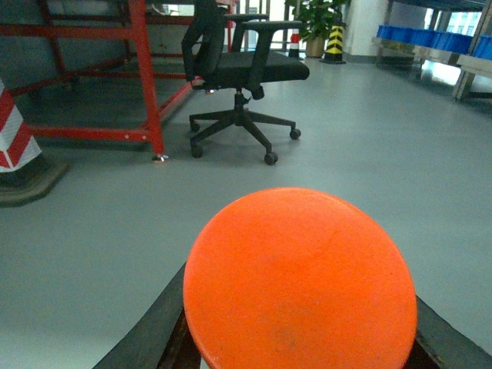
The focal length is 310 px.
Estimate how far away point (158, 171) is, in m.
1.392
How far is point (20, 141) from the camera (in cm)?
120.4
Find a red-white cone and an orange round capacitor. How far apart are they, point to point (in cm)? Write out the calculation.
Red-white cone: at (16, 138), depth ≈ 118.2 cm
Orange round capacitor: at (300, 280), depth ≈ 6.2 cm
Difference across the image ≈ 93.5 cm
Depth difference = 118.2 - 6.2 = 112.0 cm
Total distance = √(difference across the image² + depth difference²) = √(93.5² + 112.0²) = 145.9 cm
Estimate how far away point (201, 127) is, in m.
1.881
